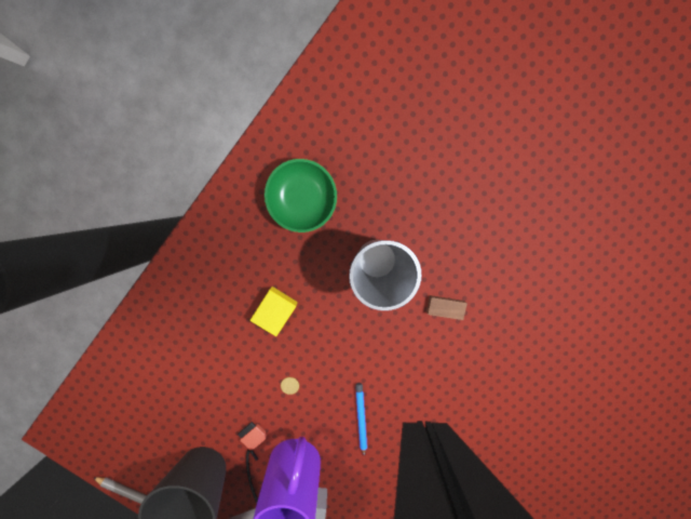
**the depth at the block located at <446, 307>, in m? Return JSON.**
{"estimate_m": 0.454}

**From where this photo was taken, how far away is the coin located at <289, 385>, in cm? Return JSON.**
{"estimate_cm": 48.3}

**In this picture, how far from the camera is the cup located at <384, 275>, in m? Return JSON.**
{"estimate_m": 0.454}

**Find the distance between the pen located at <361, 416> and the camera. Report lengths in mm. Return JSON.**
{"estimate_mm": 484}

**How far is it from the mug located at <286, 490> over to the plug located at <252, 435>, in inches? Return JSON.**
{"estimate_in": 3.9}

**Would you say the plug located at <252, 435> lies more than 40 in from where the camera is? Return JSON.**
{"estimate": false}

